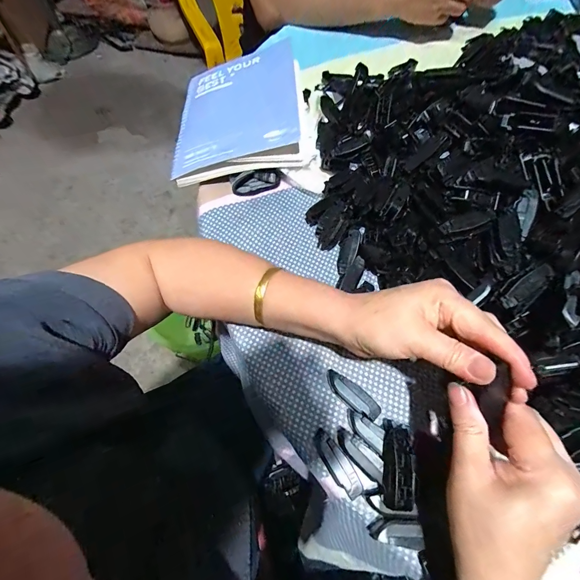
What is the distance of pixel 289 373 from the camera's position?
30.5 centimetres

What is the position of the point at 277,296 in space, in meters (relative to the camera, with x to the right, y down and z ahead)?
(-0.010, 0.005, 0.260)

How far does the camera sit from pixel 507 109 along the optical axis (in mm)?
295

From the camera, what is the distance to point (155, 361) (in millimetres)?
1124

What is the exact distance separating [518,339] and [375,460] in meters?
0.174

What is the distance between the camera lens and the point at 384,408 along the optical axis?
295 millimetres

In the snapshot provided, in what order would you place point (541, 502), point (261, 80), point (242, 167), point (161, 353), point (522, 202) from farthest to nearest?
point (161, 353) → point (261, 80) → point (242, 167) → point (522, 202) → point (541, 502)

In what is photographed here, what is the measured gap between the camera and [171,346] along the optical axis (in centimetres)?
83.3

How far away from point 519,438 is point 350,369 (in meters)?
0.144

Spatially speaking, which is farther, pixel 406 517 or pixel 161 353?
pixel 161 353

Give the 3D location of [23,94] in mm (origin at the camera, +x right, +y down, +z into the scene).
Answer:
(-1582, -1161, 1912)

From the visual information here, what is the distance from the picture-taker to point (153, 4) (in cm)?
203.0

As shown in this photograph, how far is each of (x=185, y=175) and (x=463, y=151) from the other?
1.020ft

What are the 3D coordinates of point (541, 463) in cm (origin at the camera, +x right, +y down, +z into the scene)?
(13.7, 9.4, 17.5)

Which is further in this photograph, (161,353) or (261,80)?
(161,353)

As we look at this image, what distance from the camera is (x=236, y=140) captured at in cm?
58.5

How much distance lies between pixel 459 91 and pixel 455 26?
0.411 m

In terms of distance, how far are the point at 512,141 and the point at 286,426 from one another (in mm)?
331

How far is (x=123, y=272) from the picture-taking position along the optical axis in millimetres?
299

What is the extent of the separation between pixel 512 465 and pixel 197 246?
0.920 feet

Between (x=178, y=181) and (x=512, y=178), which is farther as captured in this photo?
(x=178, y=181)

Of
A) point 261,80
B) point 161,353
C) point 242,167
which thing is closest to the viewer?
point 242,167

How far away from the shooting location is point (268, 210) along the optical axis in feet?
1.295
